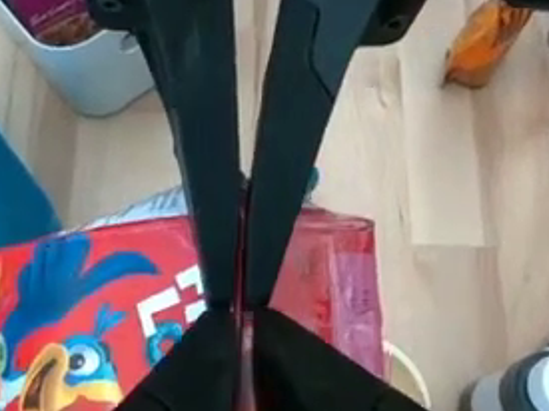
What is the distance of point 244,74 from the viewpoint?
1.400 feet

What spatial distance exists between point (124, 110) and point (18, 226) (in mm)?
101

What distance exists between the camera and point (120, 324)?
133 millimetres

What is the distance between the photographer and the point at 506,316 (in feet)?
1.210

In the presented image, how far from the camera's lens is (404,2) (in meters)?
0.141

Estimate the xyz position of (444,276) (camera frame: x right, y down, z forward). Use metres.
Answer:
(0.093, 0.040, 0.377)

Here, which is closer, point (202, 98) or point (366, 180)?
point (202, 98)

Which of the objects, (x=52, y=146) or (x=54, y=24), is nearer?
(x=54, y=24)

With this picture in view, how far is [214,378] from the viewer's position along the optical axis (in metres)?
0.078

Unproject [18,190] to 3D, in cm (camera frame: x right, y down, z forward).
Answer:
(-15.1, -0.9, 36.7)

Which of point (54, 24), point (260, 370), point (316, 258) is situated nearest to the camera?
point (260, 370)

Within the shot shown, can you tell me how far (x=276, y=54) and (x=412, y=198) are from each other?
11.77 inches

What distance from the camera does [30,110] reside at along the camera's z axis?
410mm

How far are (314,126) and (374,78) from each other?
0.332 m

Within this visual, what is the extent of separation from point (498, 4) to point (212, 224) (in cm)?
31.0

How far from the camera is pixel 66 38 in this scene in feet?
1.241

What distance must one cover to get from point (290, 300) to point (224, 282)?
18 millimetres

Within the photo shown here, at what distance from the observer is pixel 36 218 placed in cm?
34.3

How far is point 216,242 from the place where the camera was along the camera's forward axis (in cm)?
10.7

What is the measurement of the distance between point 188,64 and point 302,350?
0.165ft

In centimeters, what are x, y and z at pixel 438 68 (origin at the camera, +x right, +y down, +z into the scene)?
(10.2, -8.7, 43.4)

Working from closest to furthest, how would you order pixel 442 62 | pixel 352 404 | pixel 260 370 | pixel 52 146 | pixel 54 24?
1. pixel 352 404
2. pixel 260 370
3. pixel 54 24
4. pixel 52 146
5. pixel 442 62

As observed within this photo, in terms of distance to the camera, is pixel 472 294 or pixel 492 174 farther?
pixel 492 174
